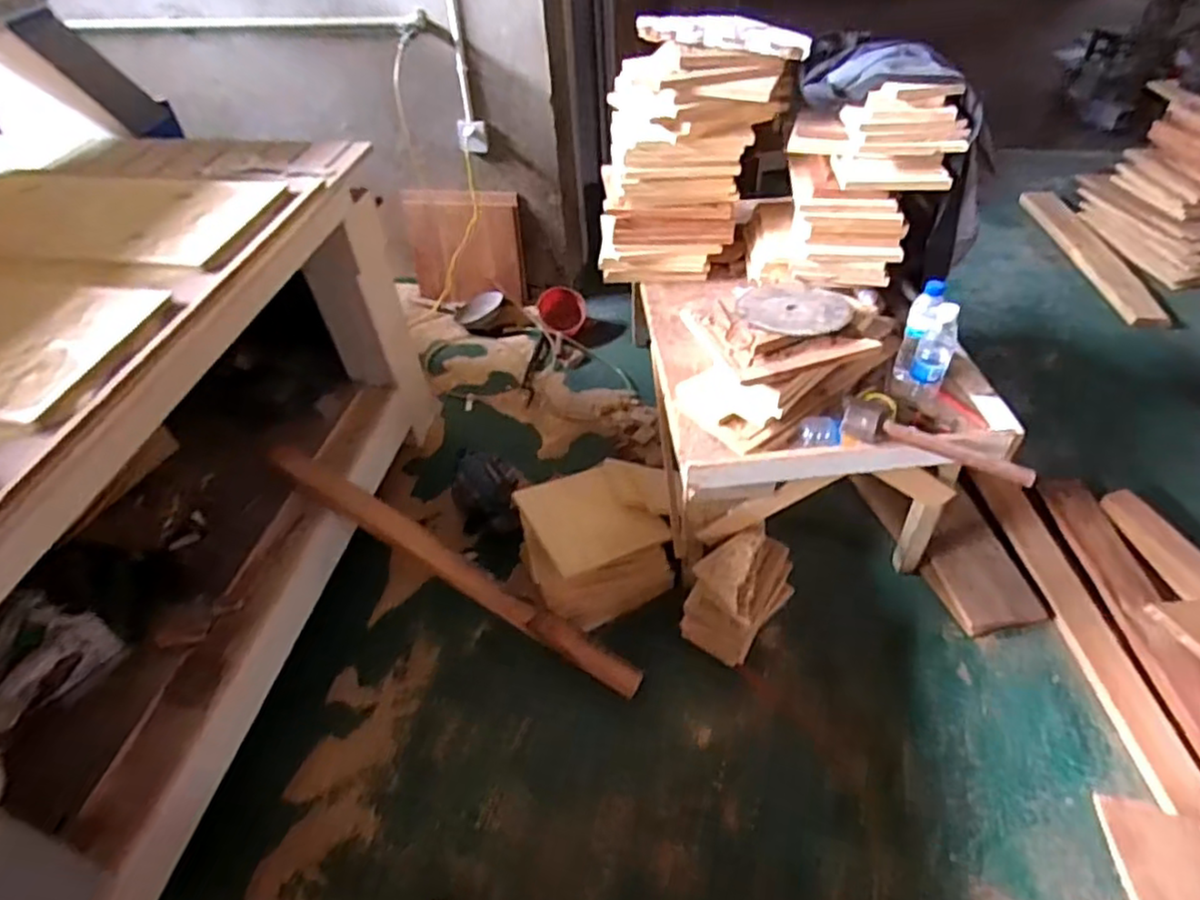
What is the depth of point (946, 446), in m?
1.175
